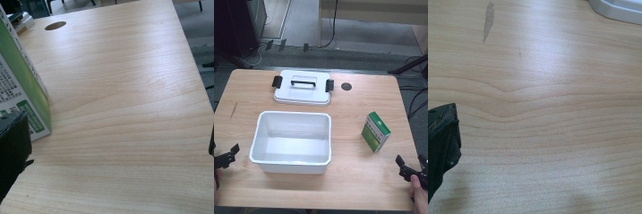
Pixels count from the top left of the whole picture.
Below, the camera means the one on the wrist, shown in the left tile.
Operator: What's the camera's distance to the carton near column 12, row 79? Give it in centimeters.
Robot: 13.9 cm
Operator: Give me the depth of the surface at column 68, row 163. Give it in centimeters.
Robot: 14.9 cm
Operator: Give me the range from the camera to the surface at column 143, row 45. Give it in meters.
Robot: 0.270 m
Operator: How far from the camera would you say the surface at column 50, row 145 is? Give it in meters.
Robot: 0.167 m
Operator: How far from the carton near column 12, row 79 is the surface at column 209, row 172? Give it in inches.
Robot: 5.8 in
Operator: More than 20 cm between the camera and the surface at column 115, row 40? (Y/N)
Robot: Y
